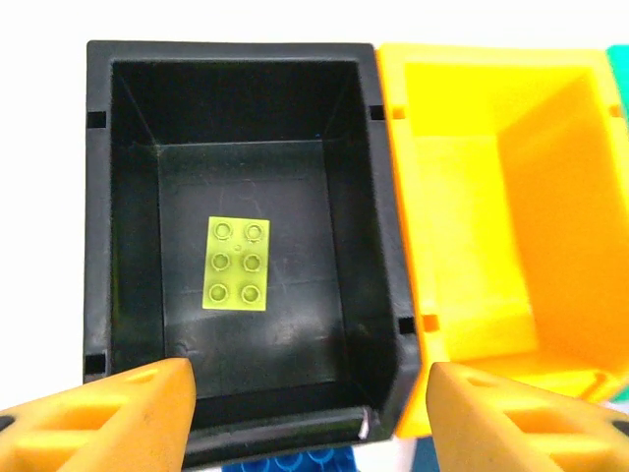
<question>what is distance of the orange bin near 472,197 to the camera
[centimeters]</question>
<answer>~24.9 cm.</answer>
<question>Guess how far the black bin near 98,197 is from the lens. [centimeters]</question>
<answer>~14.0 cm.</answer>
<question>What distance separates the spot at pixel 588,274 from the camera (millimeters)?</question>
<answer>~200 mm.</answer>
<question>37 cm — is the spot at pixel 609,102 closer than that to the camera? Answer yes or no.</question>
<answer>Yes.</answer>
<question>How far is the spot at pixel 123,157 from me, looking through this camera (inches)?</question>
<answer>~6.3 in.</answer>
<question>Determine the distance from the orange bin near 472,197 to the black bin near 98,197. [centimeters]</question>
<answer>~21.3 cm.</answer>
